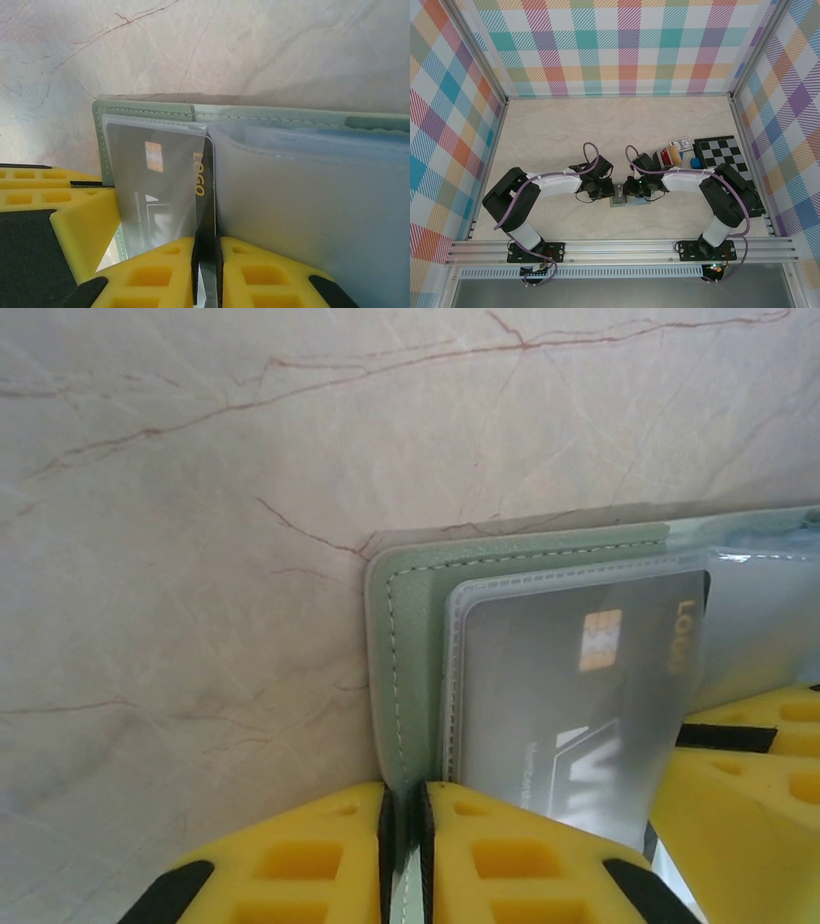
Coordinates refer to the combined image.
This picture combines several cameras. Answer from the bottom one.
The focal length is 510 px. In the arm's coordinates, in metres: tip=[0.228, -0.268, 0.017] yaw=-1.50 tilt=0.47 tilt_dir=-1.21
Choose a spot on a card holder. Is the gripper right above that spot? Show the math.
Card holder: pixel (397, 680)
Where the gripper would land: (406, 809)
Offset right in the picture ~ -0.002 m
Offset up in the picture ~ 0.027 m
Picture right, in the arm's axes = (cos(yaw), sin(yaw)) = (cos(-1.50), sin(-1.50)) = (0.071, -0.997)
Picture up, in the arm's axes = (-sin(yaw), cos(yaw)) = (0.997, 0.071)
Move = offset right * picture right + offset up * picture up = -0.002 * (0.071, -0.997) + 0.027 * (0.997, 0.071) = (0.027, 0.004) m
Goal = tip + move = (0.228, -0.268) + (0.027, 0.004) = (0.255, -0.264) m
Length of the move = sqrt(0.027**2 + 0.004**2) = 0.027 m
Lined up (within 0.02 m)? 0.027 >= 0.02, so no
